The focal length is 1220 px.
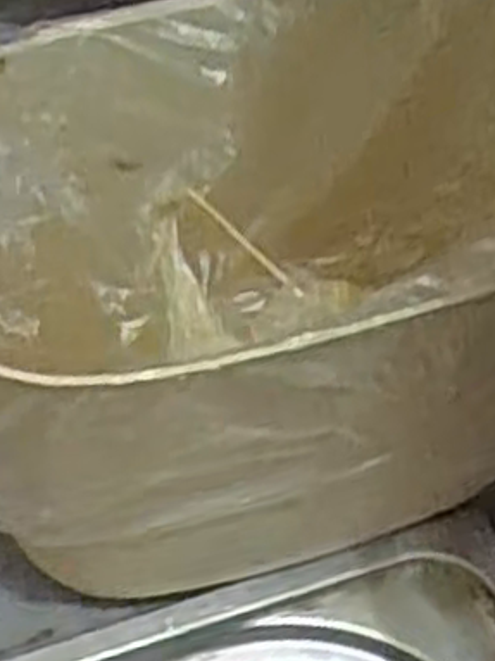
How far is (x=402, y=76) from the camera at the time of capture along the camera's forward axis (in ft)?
1.576

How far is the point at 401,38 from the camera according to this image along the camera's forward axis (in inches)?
18.62

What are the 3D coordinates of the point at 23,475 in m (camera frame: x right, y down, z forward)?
(-0.073, 0.047, 0.391)

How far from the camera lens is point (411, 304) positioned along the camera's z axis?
0.368m

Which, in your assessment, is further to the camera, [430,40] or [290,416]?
[430,40]

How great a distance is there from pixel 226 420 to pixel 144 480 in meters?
0.036

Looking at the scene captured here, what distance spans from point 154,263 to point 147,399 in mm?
97

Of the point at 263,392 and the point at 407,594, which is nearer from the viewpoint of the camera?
the point at 263,392

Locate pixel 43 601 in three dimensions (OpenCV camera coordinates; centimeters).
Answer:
(-8.7, 11.6, 51.4)

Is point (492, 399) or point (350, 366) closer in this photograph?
point (350, 366)

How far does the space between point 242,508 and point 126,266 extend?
0.317 feet

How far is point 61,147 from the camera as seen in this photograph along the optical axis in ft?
1.448

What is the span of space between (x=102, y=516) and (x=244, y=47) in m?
0.177

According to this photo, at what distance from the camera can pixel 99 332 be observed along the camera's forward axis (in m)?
0.444

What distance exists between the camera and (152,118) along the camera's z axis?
17.80 inches

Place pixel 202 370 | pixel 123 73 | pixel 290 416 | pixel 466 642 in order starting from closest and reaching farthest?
pixel 202 370
pixel 290 416
pixel 123 73
pixel 466 642

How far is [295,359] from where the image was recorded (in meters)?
0.365

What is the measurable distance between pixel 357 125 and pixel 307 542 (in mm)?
168

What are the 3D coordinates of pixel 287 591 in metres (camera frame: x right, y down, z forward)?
(0.017, 0.111, 0.514)

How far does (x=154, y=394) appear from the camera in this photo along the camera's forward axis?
0.356m

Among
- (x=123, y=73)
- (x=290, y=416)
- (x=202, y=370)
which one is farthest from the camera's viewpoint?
(x=123, y=73)

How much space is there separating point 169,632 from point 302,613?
0.188ft

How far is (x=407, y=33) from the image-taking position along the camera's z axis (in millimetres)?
474
